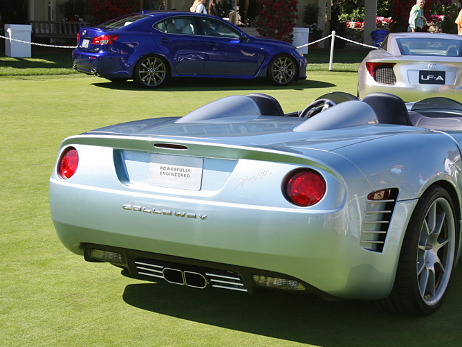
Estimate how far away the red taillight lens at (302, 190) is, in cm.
349.2
